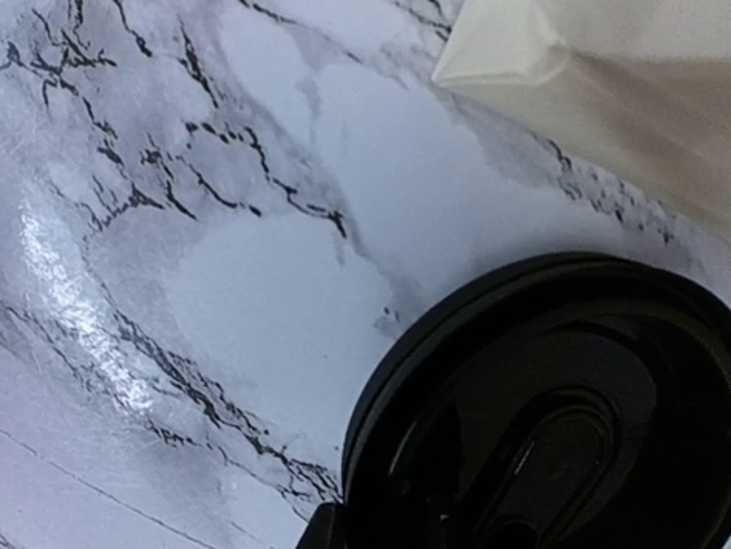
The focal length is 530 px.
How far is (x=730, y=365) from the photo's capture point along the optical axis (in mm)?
103

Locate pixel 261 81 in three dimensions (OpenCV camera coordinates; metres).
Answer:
(-0.019, -0.036, 0.094)

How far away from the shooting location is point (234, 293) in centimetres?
10.7

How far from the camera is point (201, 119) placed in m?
0.095

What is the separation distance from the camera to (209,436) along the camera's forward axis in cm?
11.8

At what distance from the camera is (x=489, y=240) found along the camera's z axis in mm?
107

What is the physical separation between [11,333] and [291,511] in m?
0.081

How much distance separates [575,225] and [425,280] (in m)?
0.035

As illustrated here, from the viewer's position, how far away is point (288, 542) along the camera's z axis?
131 mm

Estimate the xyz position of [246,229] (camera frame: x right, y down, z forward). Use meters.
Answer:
(-0.023, -0.009, 0.103)

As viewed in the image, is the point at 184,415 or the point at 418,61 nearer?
the point at 418,61

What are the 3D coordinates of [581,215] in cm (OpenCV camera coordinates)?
(4.6, -1.2, 10.7)

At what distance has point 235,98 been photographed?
0.094m

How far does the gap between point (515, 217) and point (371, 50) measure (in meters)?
0.044

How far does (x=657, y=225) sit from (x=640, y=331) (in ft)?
0.081

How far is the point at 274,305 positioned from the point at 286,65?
4.8 cm

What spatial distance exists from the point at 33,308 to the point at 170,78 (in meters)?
0.060

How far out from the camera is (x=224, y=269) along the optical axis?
4.13 inches

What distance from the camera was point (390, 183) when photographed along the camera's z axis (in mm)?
102

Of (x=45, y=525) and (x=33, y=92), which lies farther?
(x=45, y=525)

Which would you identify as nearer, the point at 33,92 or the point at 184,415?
the point at 33,92
